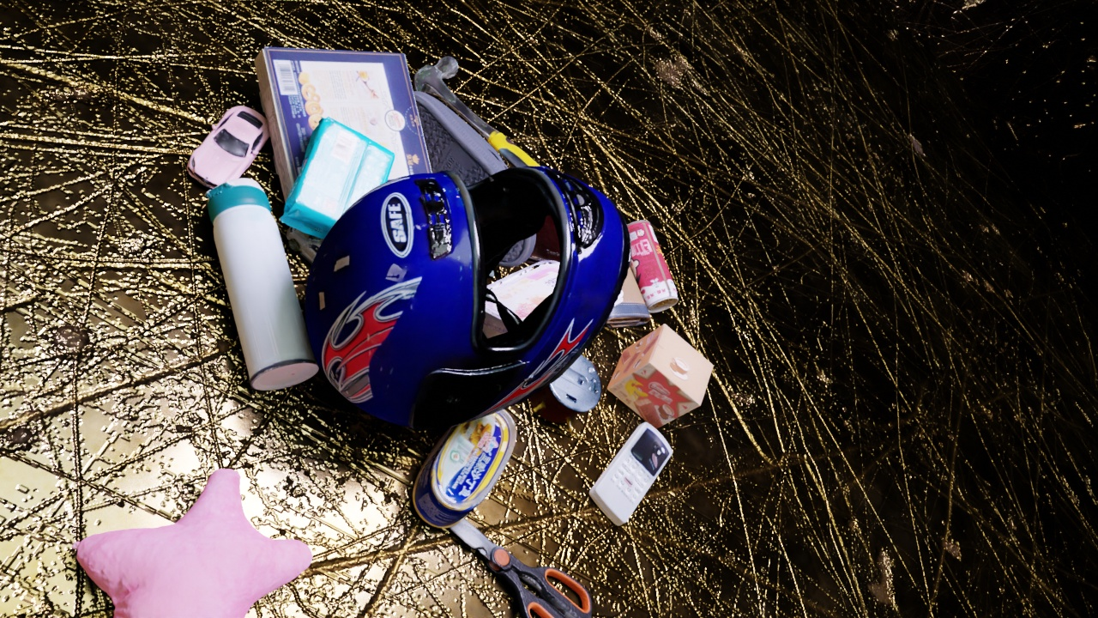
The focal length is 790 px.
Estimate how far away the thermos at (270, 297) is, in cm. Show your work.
Opposite edges: (229, 182), (287, 388)
True span parallel to the image plane ≈ 22.1 cm
Span in pixels = sqrt((287 - 229)^2 + (388 - 182)^2) = 214 px
Depth = focal length * true span / span in pixels = 790 * 22.1 / 214 = 81.6 cm
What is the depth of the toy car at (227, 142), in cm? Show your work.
Opposite edges: (258, 112), (201, 184)
True span parallel to the image plane ≈ 10.4 cm
Span in pixels = sqrt((258 - 201)^2 + (184 - 112)^2) = 92 px
Depth = focal length * true span / span in pixels = 790 * 10.4 / 92 = 89.3 cm
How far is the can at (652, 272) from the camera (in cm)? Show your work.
Opposite edges: (632, 221), (665, 309)
True span parallel to the image plane ≈ 14.2 cm
Span in pixels = sqrt((665 - 632)^2 + (309 - 221)^2) = 94 px
Depth = focal length * true span / span in pixels = 790 * 14.2 / 94 = 119.3 cm
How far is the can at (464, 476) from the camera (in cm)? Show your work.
Opposite edges: (503, 409), (428, 523)
True span parallel to the image plane ≈ 14.8 cm
Span in pixels = sqrt((503 - 428)^2 + (523 - 409)^2) = 136 px
Depth = focal length * true span / span in pixels = 790 * 14.8 / 136 = 86.0 cm
